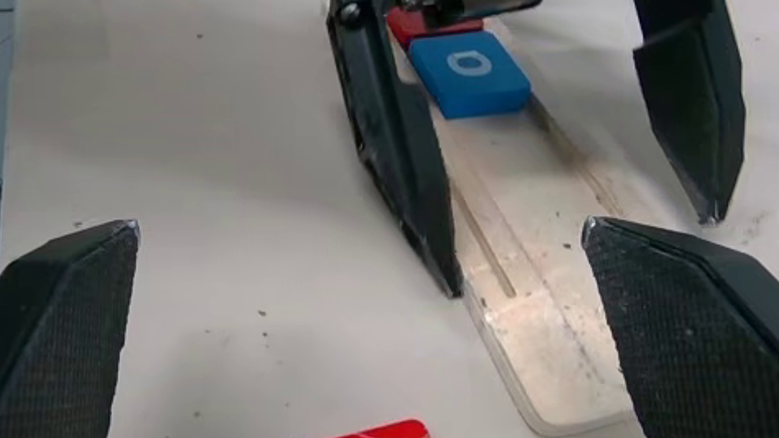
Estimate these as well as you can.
**Question:** Estimate the blue block's real width, not how big it looks in the image. (Unit: m) Answer in a sentence.
**Answer:** The blue block is approximately 0.031 metres in width.

